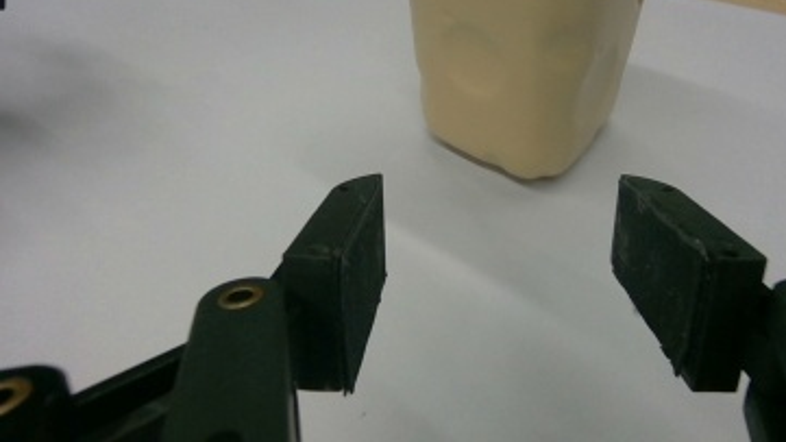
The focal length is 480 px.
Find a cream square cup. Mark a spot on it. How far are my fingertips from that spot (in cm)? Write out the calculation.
Where the fingertips would meet: at (498, 207), depth ≈ 11.2 cm
Cream square cup: at (527, 7), depth ≈ 16.2 cm
Forward = object depth − fingertip depth = 16.2 − 11.2 = 5.0 cm
Right of the fingertips ≈ 1.4 cm
Down from the fingertips ≈ -6.5 cm
Total distance = √(forward² + right² + down²) = √(5.0² + 1.4² + (-6.5)²) = 8.3 cm
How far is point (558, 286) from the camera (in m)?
0.192
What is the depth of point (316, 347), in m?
0.072
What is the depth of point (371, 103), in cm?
27.7
